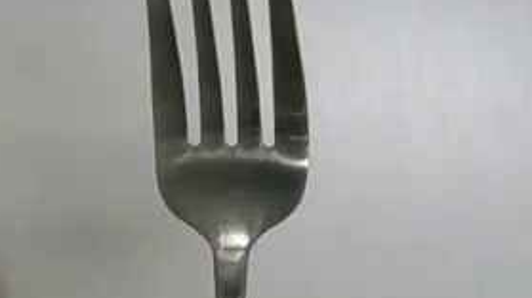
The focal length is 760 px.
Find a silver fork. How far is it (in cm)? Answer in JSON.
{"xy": [241, 188], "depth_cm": 14.3}
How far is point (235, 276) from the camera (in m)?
0.143
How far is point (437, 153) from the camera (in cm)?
25.2
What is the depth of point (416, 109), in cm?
25.0
